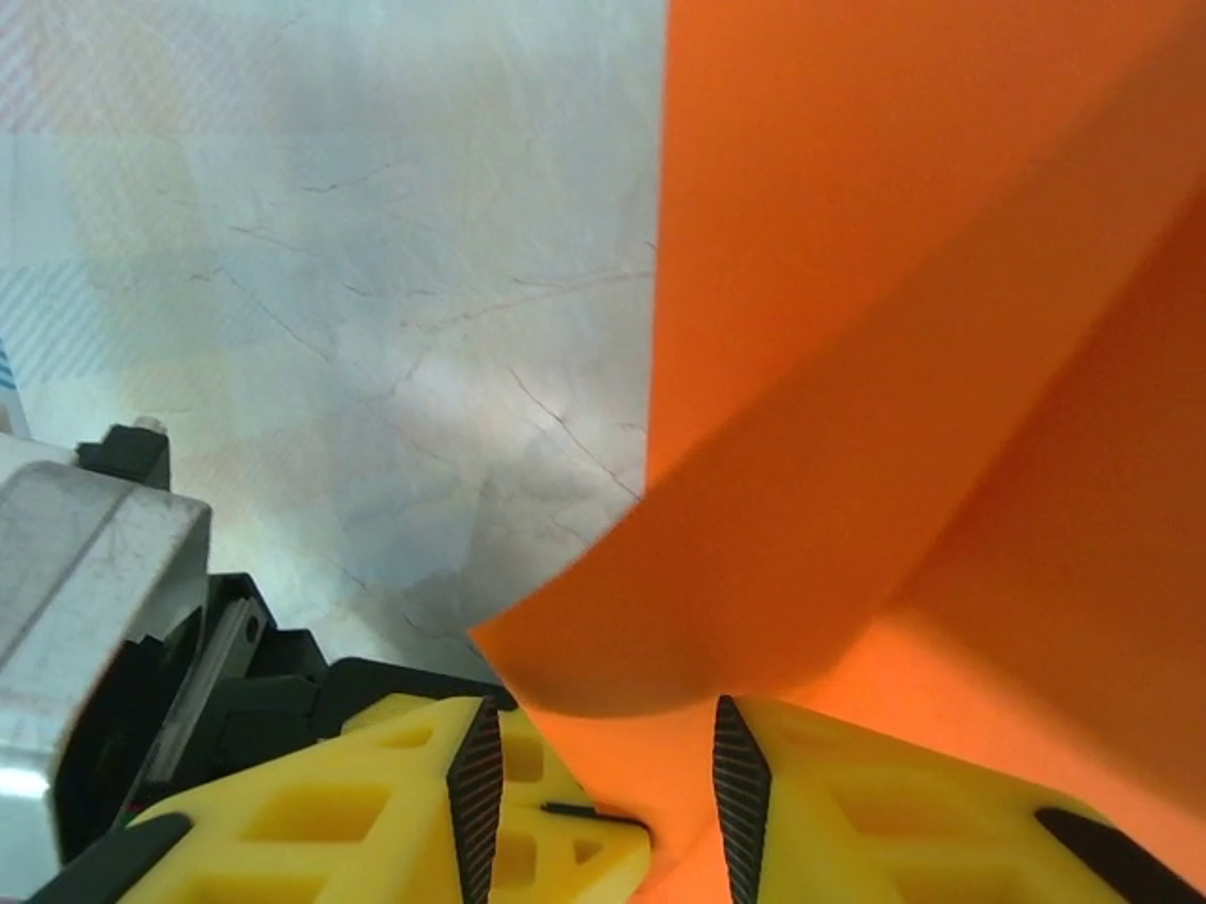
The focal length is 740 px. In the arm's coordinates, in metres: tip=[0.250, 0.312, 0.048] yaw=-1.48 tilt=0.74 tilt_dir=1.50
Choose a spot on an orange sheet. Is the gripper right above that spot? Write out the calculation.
Orange sheet: at (914, 196)
Spot straight below the gripper: (689, 668)
Error right in the image ≈ 0.017 m
Error up in the image ≈ 0.063 m
Image right, in the arm's axes = (cos(yaw), sin(yaw)) = (cos(-1.48), sin(-1.48)) = (0.091, -0.996)
Image up, in the arm's axes = (-sin(yaw), cos(yaw)) = (0.996, 0.091)
Move = error right × image right + error up × image up = 0.017 × (0.091, -0.996) + 0.063 × (0.996, 0.091) = (0.064, -0.011) m
Target = tip + move = (0.250, 0.312) + (0.064, -0.011) = (0.314, 0.301) m
Distance to move = √(0.064² + (-0.011)²) = 0.065 m
Lined up (within 0.02 m)? 0.065 ≥ 0.02, so no
